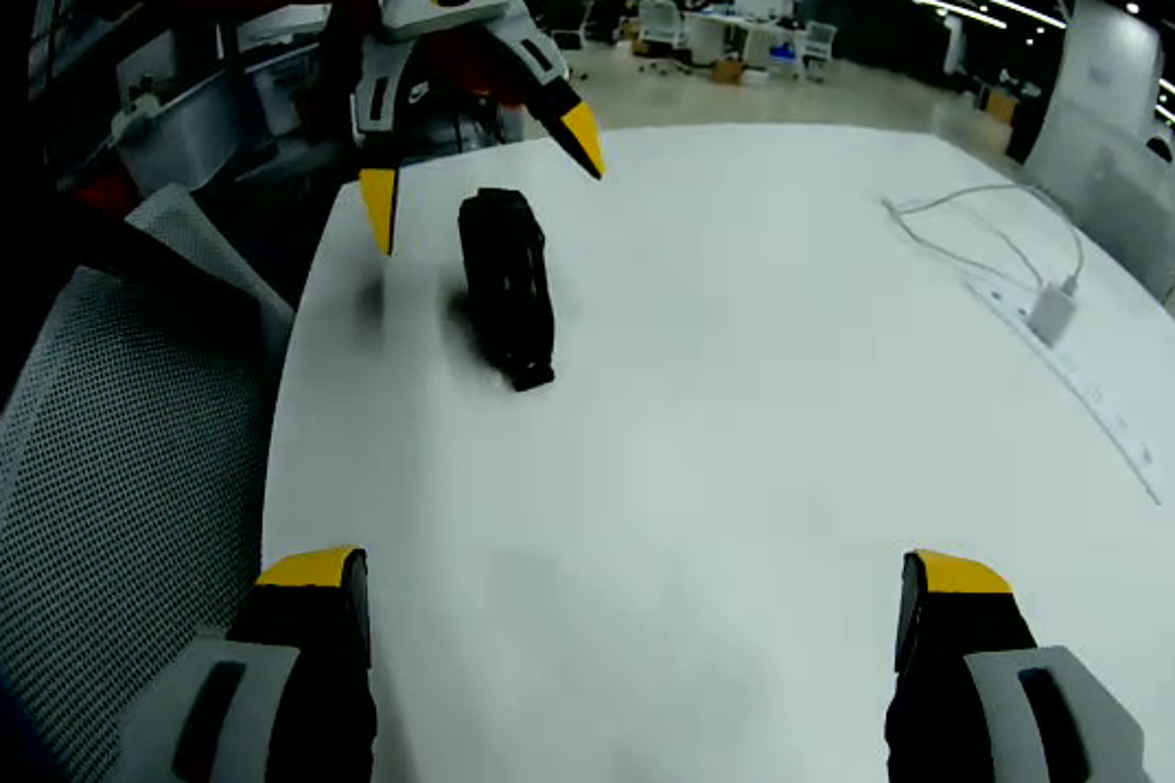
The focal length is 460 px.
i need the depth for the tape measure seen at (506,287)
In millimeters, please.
238 millimeters
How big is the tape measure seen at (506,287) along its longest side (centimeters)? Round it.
11 centimeters
